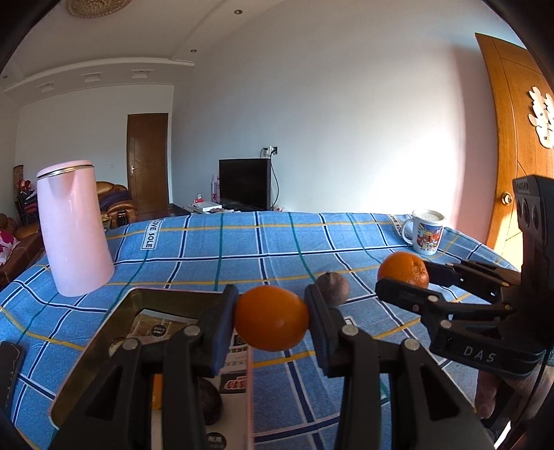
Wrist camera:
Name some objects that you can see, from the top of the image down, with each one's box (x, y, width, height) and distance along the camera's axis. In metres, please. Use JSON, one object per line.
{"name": "brown wooden door", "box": [127, 113, 42, 103], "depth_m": 3.372}
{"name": "black television", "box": [219, 158, 52, 53], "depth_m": 1.835}
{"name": "brown leather sofa", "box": [96, 181, 42, 48], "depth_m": 2.680}
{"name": "white printed mug", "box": [401, 209, 44, 46], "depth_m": 0.401}
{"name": "dark round fruit", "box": [315, 272, 35, 35], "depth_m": 0.253}
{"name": "dark round fruit", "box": [197, 377, 26, 48], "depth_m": 0.122}

